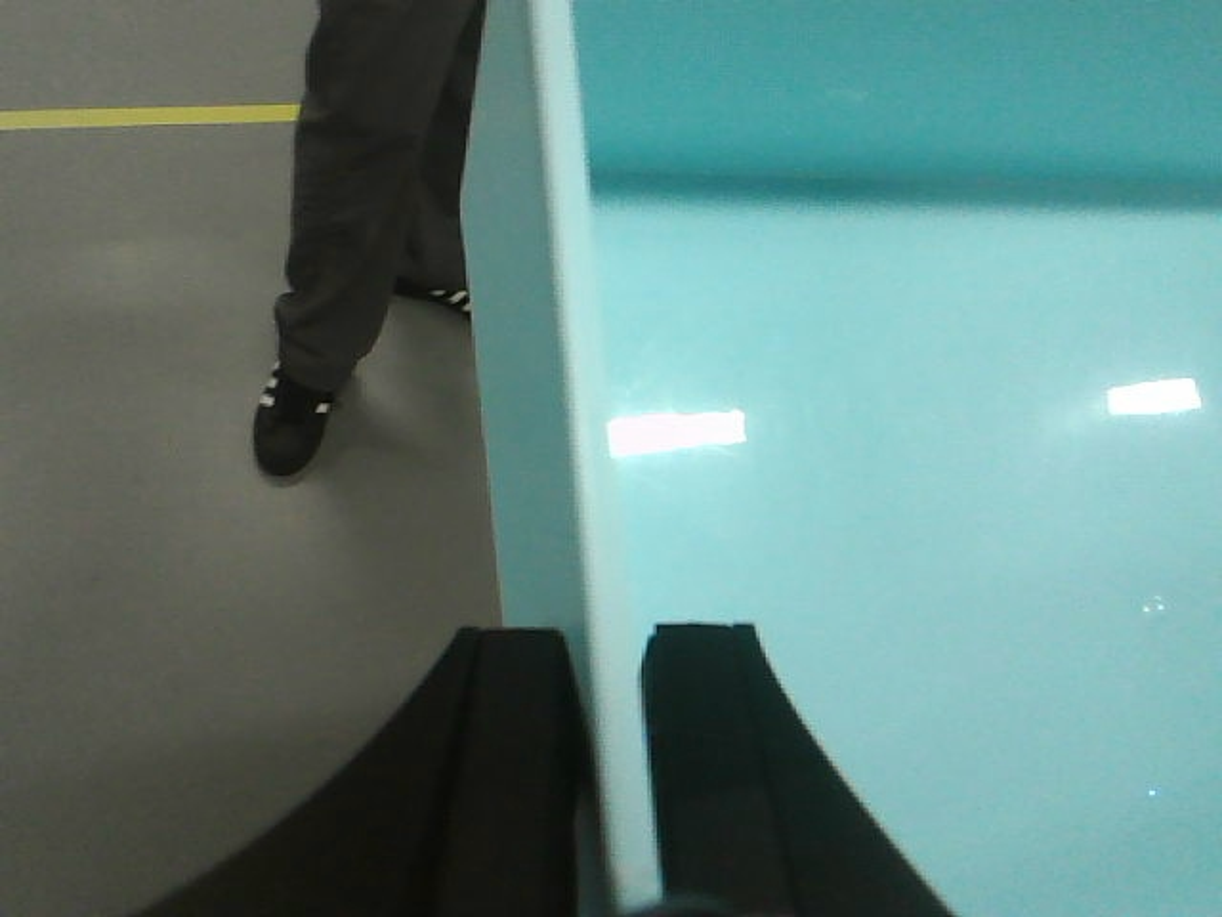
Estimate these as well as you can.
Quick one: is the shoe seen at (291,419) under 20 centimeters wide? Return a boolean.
True
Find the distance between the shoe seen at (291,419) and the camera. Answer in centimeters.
139 centimeters
